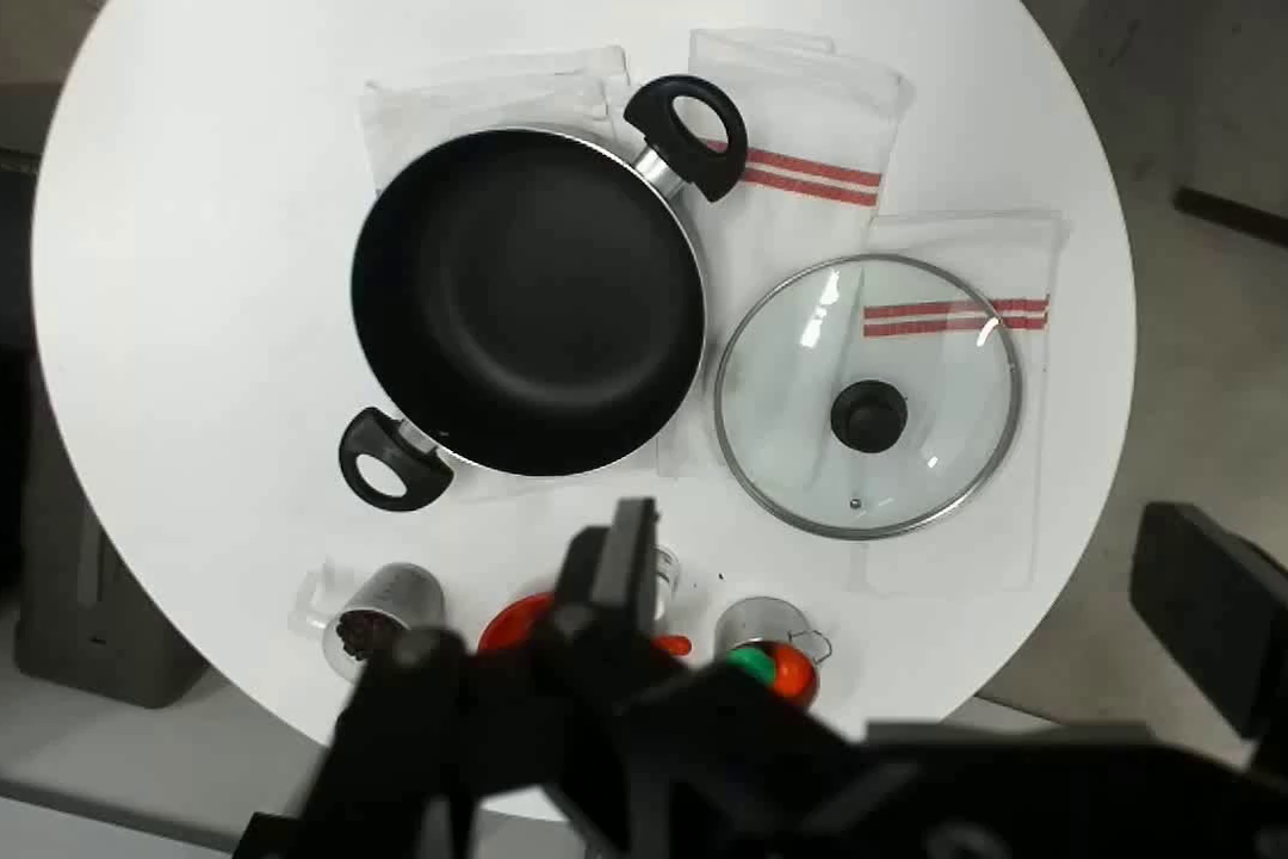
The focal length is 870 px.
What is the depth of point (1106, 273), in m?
0.68
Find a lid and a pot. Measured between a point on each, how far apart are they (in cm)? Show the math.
Lid: at (787, 405), depth ≈ 72.6 cm
Pot: at (530, 304), depth ≈ 69.7 cm
Gap across the image ≈ 22.2 cm
Depth gap = 72.6 - 69.7 = 2.9 cm
Straight-line distance = sqrt(gap across the image^2 + depth gap^2) = sqrt(22.2^2 + 2.9^2) = 22.4 cm
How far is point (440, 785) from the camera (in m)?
0.09
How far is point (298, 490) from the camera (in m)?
0.77
